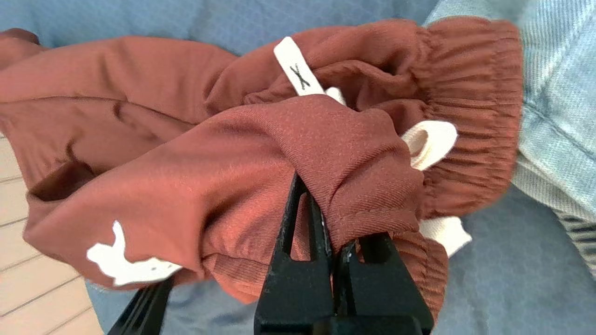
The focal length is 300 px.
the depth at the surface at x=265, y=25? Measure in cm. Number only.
21.8
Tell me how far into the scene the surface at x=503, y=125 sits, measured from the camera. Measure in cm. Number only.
11.8
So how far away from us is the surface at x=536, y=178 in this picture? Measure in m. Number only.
0.124
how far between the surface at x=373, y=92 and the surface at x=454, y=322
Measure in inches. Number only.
6.3
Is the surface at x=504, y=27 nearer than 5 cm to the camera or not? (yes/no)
No
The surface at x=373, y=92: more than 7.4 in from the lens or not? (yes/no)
No
